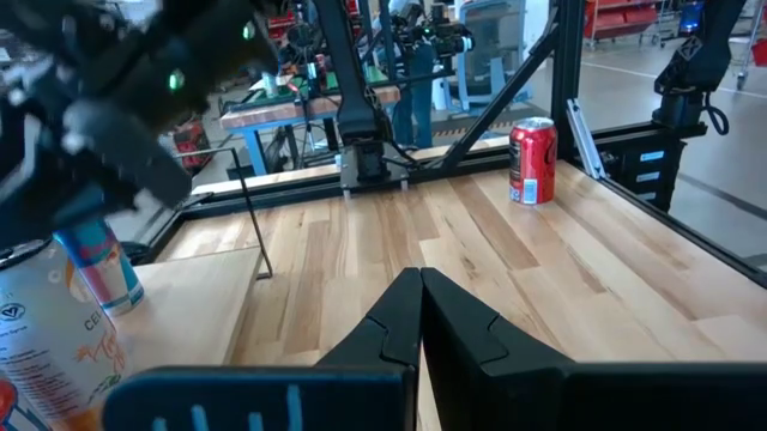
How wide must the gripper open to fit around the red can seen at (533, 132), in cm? The red can seen at (533, 132): about 6.2 cm.
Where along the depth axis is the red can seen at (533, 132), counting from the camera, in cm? It's 54.4 cm away.
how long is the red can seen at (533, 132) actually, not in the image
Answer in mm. It's about 126 mm long.
